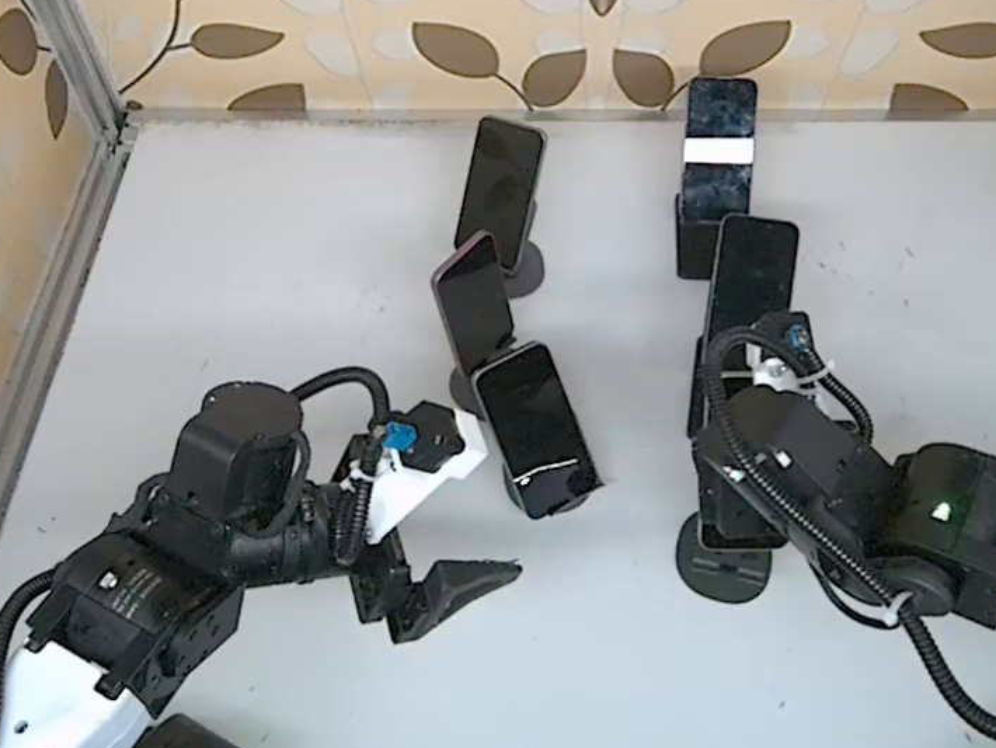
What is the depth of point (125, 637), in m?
0.510
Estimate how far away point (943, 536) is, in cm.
51.8
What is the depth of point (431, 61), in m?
1.212
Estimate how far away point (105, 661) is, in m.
0.502
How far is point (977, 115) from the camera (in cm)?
126.9
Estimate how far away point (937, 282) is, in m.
1.083
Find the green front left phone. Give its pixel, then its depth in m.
(539, 435), 0.872 m
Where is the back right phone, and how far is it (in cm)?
(721, 115), 103.3 cm
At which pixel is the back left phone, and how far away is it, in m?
(504, 167), 1.014 m
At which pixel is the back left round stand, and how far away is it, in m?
(525, 277), 1.075 m
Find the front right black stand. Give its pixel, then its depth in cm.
(716, 573), 84.1 cm
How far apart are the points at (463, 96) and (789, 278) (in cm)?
49.9
